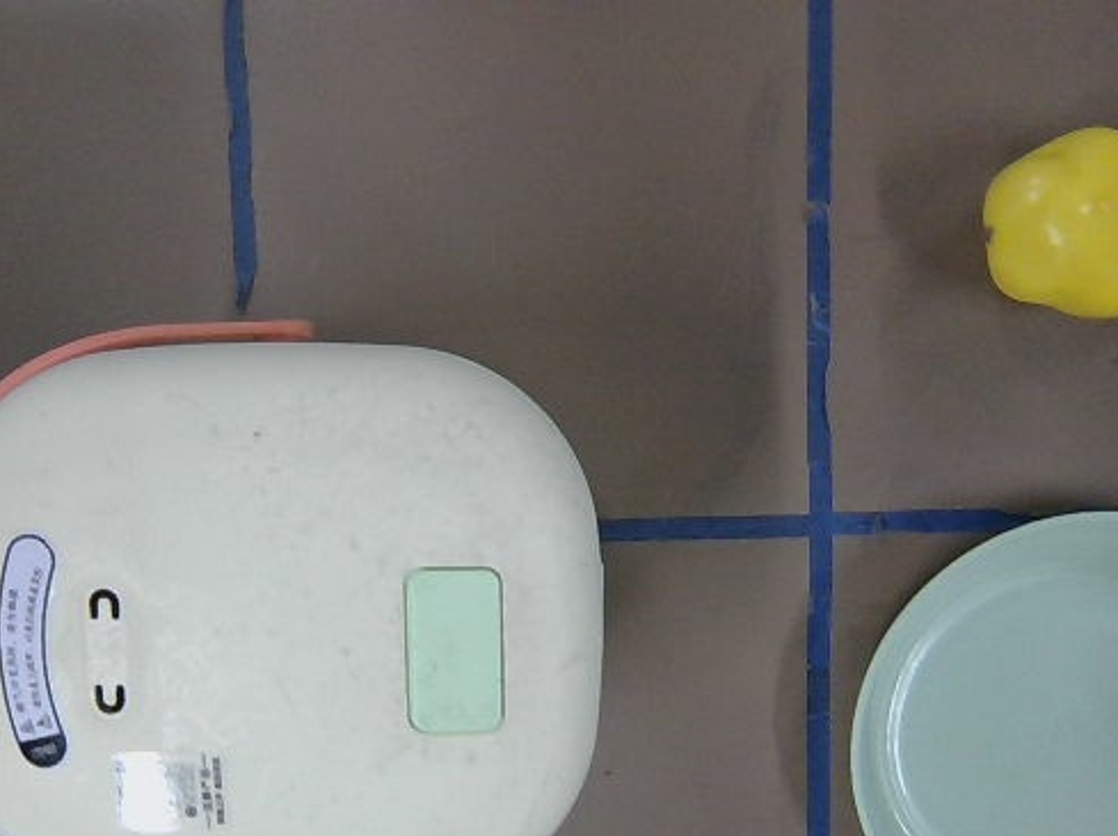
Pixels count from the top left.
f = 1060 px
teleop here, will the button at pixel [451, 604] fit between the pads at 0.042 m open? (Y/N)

Y

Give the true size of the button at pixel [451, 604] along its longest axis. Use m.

0.044 m

